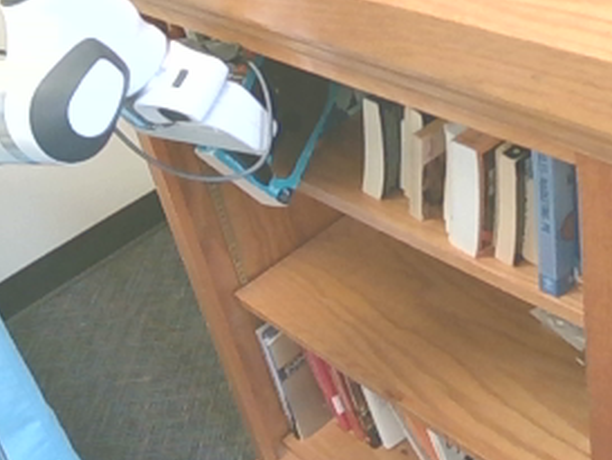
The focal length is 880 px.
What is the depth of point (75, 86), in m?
0.72
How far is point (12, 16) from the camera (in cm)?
73.7
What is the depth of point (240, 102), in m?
0.84
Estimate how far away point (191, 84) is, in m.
0.82
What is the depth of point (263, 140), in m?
0.86
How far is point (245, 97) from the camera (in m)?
0.84
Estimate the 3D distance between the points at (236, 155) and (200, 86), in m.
0.14
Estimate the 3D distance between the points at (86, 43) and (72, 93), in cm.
4.9
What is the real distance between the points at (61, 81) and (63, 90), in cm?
0.8
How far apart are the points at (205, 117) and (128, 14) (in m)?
0.11
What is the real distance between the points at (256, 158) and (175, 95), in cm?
16.8
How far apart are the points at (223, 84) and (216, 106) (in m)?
0.02
